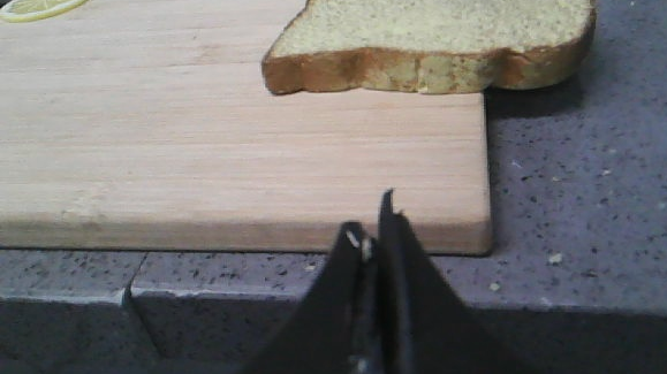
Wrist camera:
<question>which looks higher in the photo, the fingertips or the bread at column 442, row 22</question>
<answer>the bread at column 442, row 22</answer>
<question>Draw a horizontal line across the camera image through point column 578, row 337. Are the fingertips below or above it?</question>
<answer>above</answer>
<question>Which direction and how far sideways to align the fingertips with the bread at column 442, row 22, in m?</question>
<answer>right by 0.032m</answer>
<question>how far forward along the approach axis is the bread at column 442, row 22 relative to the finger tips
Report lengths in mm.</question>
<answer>about 159mm</answer>
